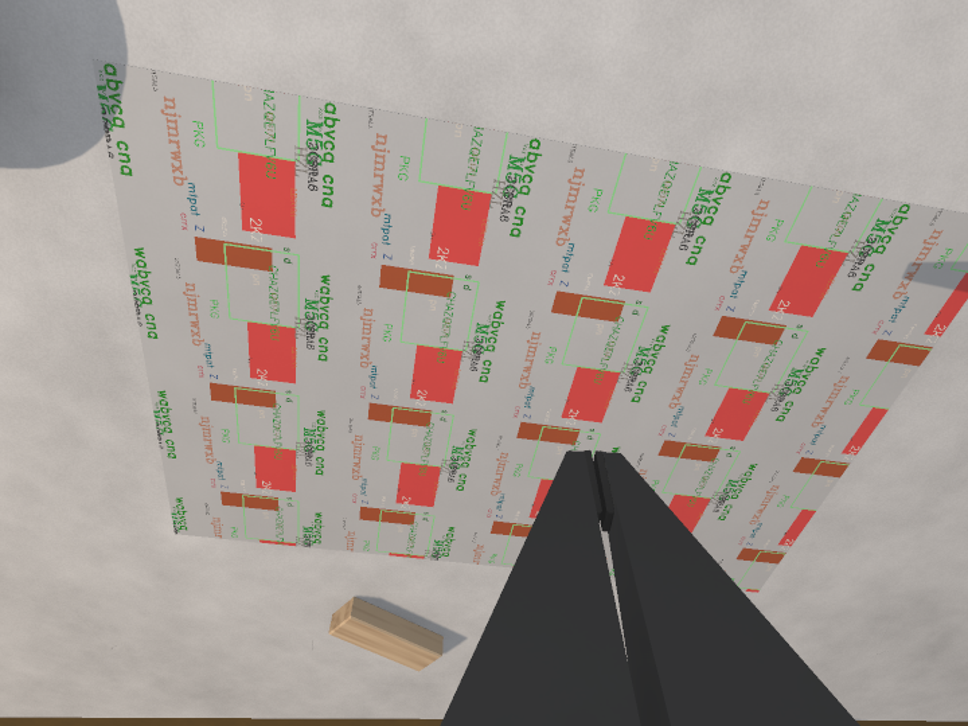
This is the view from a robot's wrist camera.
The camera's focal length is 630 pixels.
Determine whether the block is within 40 centimetres of the end-effector fingertips.
Options: Yes | No
-> Yes
Horizontally speaking, is the sheet of paper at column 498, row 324 right of the tool tip?
Options: Yes | No
-> No
Distance between end-effector fingertips and the spot at column 346, row 671?
Options: 15 centimetres | 7 centimetres | 31 centimetres
-> 31 centimetres
How far is the sheet of paper in front of your fingers, counting only the gripper's forward direction?
Options: 18 centimetres | 10 centimetres | 31 centimetres | 53 centimetres
-> 10 centimetres
Where does the spot at column 882, row 202 sit, left or right, with respect to the gripper?
Options: left | right
-> right
Is the spot at column 412, row 514 beyond where the jaws end up after a 21 centimetres advance along their pointing direction?
Options: Yes | No
-> No
how far left or right do the fingers have to go to be in line with the spot at column 412, row 514
Options: left by 6 centimetres | right by 6 centimetres
-> left by 6 centimetres
